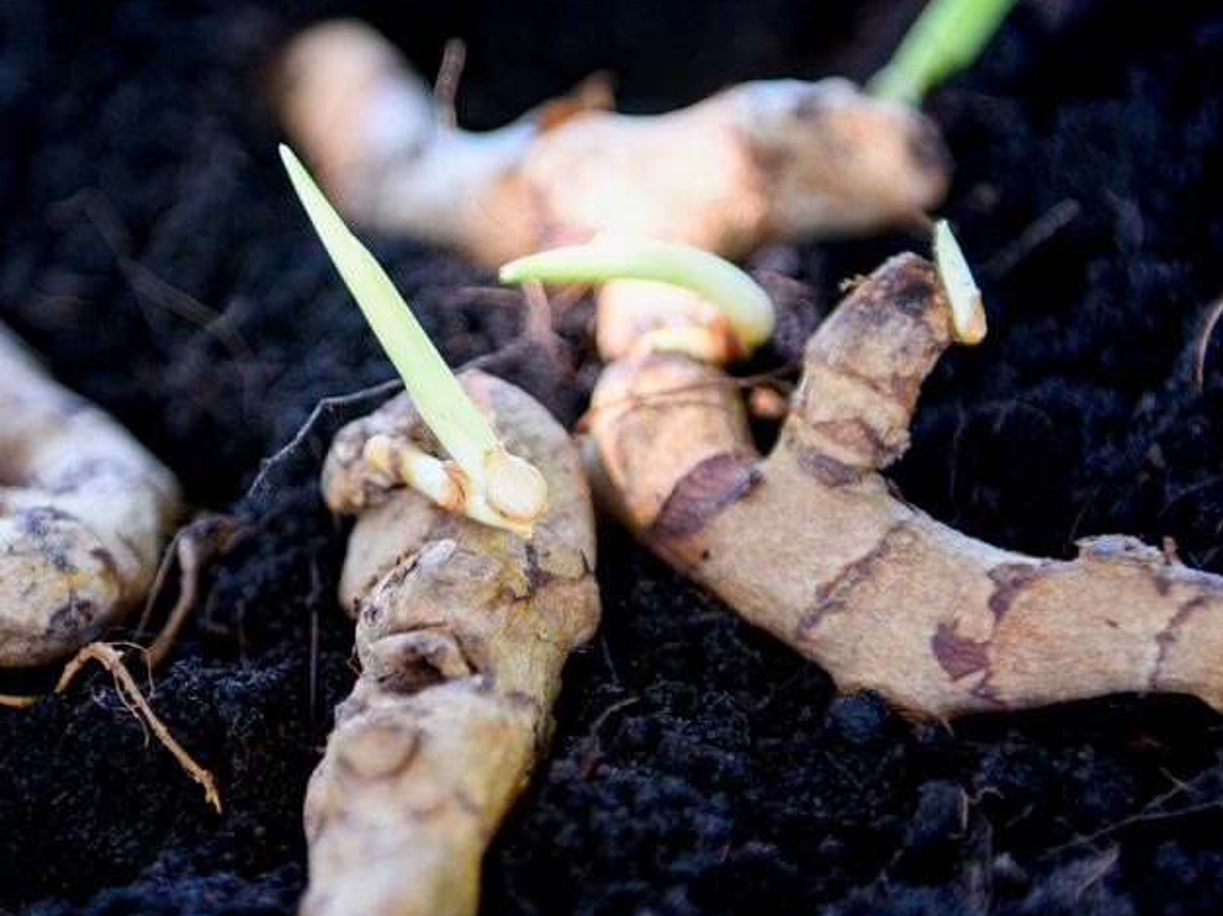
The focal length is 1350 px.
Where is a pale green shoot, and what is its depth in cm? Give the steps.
Pixel: (426, 374)
Endpoints: (282, 149), (530, 528)
Size in pixels = √((530 - 282)² + (528 - 149)²) = 453 px
Actual size ≈ 3.8 cm
Distance from the camera = focal length × actual size / size in pixels = 1350 × 3.8 / 453 = 11.3 cm
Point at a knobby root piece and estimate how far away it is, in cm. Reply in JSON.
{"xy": [907, 559], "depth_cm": 12.1}
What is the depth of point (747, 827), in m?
0.110
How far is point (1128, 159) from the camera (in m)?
0.143
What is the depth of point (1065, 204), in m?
0.145
